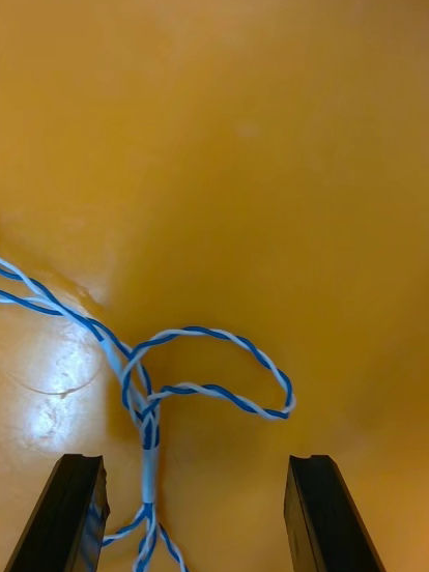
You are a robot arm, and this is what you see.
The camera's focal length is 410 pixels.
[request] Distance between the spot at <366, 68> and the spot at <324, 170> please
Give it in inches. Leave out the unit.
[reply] 0.9
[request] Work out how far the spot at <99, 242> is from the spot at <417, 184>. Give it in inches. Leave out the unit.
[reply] 3.0
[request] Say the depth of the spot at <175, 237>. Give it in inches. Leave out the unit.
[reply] 3.9
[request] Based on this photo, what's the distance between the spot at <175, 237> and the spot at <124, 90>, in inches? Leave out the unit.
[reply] 1.4
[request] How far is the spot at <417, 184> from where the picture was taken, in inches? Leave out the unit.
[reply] 3.7
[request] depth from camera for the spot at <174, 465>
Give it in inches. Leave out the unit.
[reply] 4.7
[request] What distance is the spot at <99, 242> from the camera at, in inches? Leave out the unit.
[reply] 3.9
